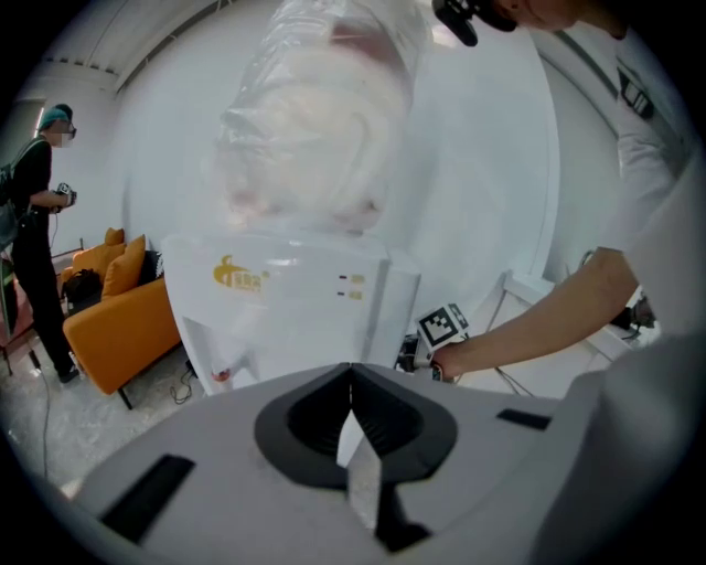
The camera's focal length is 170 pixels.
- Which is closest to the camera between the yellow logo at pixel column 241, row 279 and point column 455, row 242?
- the yellow logo at pixel column 241, row 279
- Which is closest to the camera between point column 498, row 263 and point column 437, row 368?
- point column 437, row 368
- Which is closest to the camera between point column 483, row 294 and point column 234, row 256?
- point column 234, row 256
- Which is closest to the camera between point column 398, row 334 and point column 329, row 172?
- point column 398, row 334
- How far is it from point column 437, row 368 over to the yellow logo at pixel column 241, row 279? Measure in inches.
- approximately 12.7 in
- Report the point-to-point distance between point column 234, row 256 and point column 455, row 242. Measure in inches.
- approximately 24.2 in
